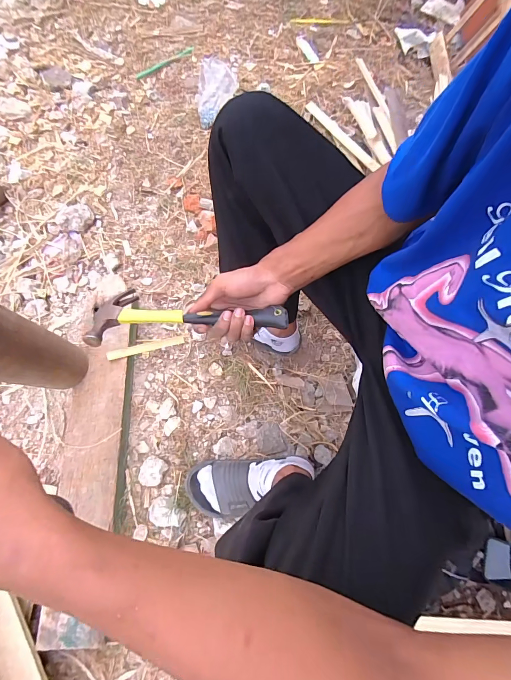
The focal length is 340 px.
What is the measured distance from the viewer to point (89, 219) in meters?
0.872

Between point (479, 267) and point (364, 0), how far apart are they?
156.6 centimetres

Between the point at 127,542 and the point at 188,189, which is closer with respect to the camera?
the point at 127,542

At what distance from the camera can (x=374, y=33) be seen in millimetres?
1169

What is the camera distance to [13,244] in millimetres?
855

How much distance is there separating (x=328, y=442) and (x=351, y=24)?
142.6cm

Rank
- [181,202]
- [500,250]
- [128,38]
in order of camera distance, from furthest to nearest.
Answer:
[128,38]
[181,202]
[500,250]

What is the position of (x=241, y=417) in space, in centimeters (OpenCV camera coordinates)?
(-3.0, 16.6, 74.8)

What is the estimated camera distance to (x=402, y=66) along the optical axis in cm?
114.0

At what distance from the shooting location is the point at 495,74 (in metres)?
0.202

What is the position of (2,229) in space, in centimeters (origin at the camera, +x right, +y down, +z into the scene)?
(-66.8, -29.5, 86.9)

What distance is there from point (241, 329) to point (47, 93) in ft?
3.796

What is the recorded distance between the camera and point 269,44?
111.4 cm

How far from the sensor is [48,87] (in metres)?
1.025

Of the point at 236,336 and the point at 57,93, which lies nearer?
the point at 236,336

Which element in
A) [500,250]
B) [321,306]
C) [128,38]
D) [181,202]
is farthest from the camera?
[128,38]

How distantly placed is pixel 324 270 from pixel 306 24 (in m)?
1.252

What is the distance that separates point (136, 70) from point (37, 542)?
1.359 m

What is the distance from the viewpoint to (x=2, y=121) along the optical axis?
978 mm

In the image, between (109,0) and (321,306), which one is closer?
(321,306)

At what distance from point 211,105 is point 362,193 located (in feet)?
2.764

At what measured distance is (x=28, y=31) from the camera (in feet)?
3.608

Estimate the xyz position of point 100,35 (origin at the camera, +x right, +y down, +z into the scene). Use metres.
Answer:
(-0.533, -1.051, 1.108)
